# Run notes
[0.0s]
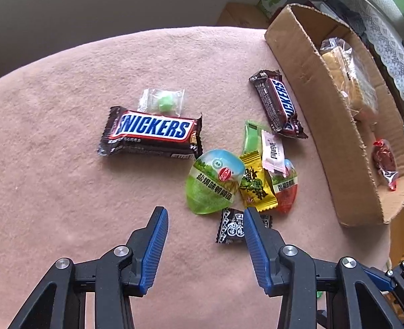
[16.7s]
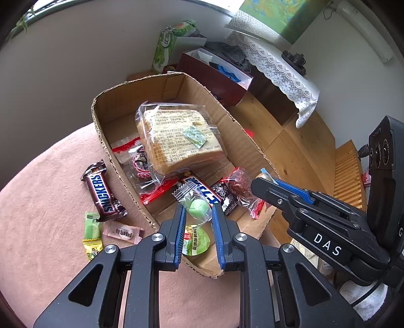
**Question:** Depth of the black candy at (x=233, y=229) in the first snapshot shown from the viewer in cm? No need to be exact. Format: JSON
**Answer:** {"value_cm": 15}

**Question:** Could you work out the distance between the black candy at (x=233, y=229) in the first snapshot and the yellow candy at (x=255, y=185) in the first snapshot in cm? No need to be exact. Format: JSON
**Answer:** {"value_cm": 4}

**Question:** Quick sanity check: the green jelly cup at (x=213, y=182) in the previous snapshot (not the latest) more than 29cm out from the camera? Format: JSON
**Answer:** {"value": false}

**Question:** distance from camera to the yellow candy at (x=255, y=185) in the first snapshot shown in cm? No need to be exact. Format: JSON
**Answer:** {"value_cm": 15}

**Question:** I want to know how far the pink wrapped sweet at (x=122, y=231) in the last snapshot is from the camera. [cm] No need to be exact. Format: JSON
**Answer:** {"value_cm": 16}

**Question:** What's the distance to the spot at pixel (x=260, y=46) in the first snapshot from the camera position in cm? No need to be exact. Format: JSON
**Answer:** {"value_cm": 21}

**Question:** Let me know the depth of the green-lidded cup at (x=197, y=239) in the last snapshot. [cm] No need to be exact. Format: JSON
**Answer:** {"value_cm": 17}

